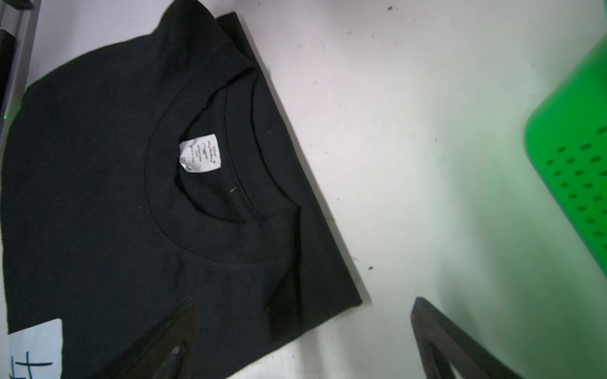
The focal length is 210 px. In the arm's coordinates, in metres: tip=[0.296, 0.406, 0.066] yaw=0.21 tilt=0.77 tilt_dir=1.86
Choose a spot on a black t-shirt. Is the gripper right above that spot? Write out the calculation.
Black t-shirt: pixel (129, 234)
Spot straight below the gripper: (309, 293)
Offset right in the image ≈ -0.134 m
Offset up in the image ≈ 0.035 m
Image right, in the arm's axes = (cos(yaw), sin(yaw)) = (cos(0.21), sin(0.21)) = (0.978, 0.208)
Image up, in the arm's axes = (-sin(yaw), cos(yaw)) = (-0.208, 0.978)
Move = offset right × image right + offset up × image up = -0.134 × (0.978, 0.208) + 0.035 × (-0.208, 0.978) = (-0.138, 0.006) m
Target = tip + move = (0.296, 0.406) + (-0.138, 0.006) = (0.158, 0.412) m
Length of the move = √((-0.138)² + 0.006²) = 0.138 m
Lined up (within 0.02 m)? 0.138 ≥ 0.02, so no
